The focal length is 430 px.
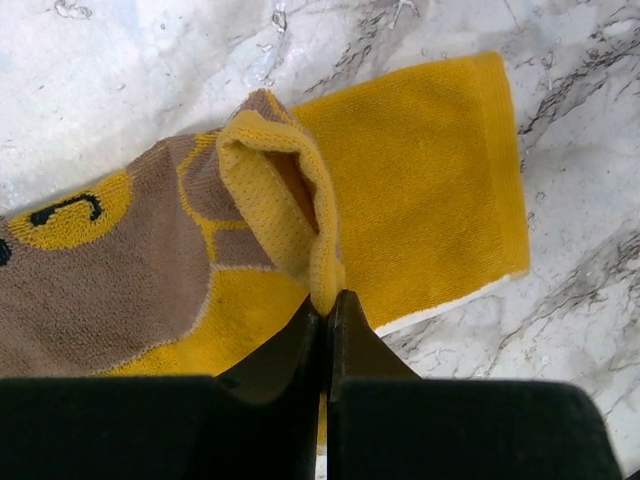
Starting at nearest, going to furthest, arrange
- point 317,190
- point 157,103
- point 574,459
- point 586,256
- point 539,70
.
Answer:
point 574,459
point 317,190
point 157,103
point 539,70
point 586,256

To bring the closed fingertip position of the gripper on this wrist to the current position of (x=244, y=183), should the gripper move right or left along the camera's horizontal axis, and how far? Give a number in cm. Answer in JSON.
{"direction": "left", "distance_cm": 2.6}

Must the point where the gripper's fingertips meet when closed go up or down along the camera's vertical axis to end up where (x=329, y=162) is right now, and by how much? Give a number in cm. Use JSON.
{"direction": "up", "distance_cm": 5.6}

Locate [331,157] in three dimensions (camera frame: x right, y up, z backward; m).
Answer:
(0.006, 0.038, -0.202)

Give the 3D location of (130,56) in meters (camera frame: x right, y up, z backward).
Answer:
(-0.076, 0.074, -0.181)

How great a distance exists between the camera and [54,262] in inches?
7.53

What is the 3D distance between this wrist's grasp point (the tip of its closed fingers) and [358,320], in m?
0.04

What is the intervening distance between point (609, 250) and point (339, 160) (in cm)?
18.8

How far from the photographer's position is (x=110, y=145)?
0.19 metres

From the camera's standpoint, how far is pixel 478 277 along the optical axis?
0.23m

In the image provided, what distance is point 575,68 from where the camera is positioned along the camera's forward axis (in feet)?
0.72

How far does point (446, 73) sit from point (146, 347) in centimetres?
19.0

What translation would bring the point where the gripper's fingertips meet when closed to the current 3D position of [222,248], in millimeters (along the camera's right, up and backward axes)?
(-46, 17, -45)

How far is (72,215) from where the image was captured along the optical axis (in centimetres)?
18.9

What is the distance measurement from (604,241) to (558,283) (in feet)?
0.13

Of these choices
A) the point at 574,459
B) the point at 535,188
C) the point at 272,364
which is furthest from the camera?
the point at 535,188

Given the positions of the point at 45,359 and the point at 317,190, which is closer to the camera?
the point at 317,190

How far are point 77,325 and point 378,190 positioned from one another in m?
0.15

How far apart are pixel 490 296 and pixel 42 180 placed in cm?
23.5

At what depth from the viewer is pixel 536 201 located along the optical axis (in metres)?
0.24

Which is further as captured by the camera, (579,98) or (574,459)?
(579,98)

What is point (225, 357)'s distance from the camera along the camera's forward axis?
0.21 m

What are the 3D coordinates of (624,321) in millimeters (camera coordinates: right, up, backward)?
(210, -56, -282)

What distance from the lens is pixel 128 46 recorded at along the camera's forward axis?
0.18m

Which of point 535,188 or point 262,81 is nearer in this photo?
point 262,81

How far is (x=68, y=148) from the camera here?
187 mm

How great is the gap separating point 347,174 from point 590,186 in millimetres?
151
